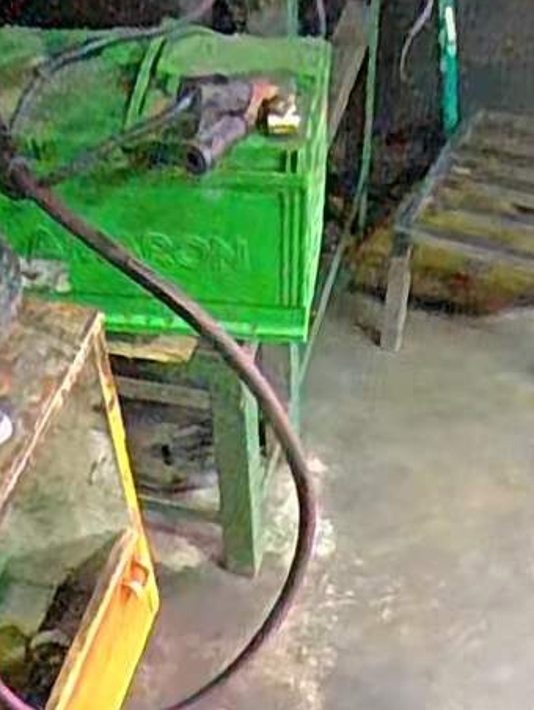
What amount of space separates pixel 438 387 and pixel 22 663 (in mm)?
702

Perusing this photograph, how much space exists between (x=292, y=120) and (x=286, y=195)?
0.06 metres

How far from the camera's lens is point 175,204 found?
2.655 feet

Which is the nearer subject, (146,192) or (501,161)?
(146,192)

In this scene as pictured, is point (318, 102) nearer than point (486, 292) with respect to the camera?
Yes

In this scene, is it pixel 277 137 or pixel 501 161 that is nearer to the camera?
pixel 277 137

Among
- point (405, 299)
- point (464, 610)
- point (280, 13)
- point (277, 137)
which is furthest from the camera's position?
point (405, 299)

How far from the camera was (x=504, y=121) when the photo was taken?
1478 mm

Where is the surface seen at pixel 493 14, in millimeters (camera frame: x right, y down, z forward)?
(310, -459, 1437)

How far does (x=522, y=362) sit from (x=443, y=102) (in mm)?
431

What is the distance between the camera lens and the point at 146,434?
1.34 m

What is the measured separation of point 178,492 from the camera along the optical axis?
1341 mm

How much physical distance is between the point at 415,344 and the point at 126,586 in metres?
0.61

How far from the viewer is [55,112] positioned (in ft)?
2.59

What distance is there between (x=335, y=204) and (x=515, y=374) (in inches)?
15.35

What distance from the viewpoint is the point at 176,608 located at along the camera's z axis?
1168mm

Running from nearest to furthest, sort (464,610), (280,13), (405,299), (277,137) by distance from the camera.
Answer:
1. (277,137)
2. (280,13)
3. (464,610)
4. (405,299)

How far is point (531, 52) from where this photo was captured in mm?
1469

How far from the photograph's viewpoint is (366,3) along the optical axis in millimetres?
1190

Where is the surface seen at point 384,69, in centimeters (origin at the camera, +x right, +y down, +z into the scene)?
(15.6, -37.8, 139.4)

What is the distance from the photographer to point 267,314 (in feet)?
2.94

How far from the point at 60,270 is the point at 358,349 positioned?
2.107ft

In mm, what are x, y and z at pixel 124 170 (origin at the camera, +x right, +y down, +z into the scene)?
(-112, -142, 787)
